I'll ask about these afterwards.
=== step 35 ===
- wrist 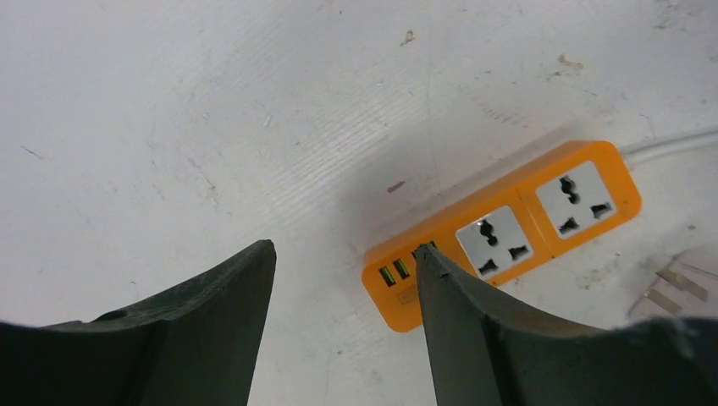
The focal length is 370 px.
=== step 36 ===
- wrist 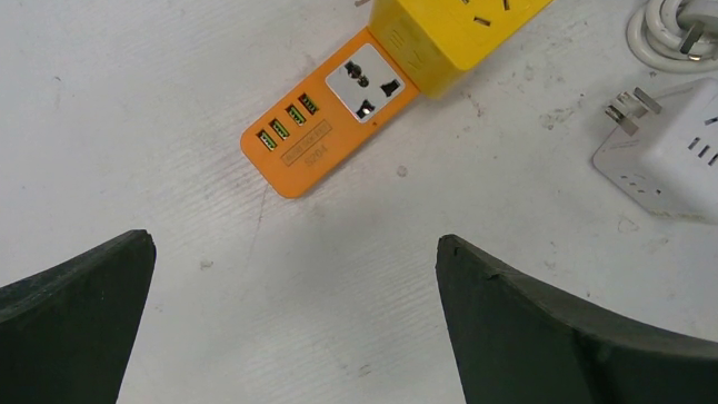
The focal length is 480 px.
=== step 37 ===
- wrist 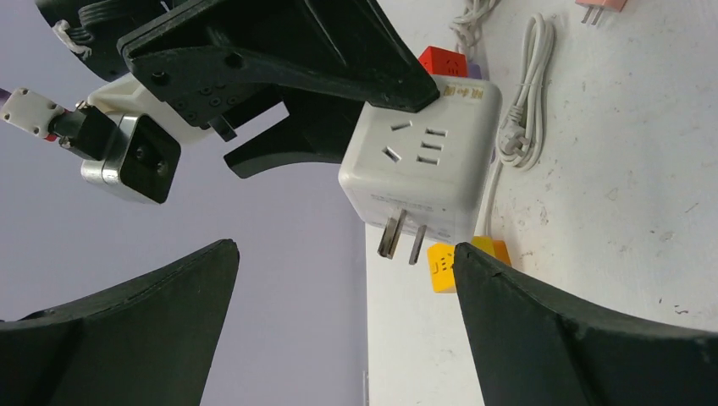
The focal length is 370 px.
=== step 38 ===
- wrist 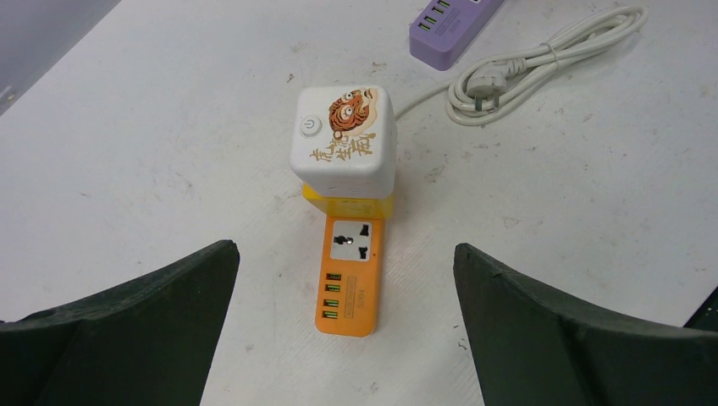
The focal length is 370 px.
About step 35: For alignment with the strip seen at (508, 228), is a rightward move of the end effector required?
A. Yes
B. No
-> A
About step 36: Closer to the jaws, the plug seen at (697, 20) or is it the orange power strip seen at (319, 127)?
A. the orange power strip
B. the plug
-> A
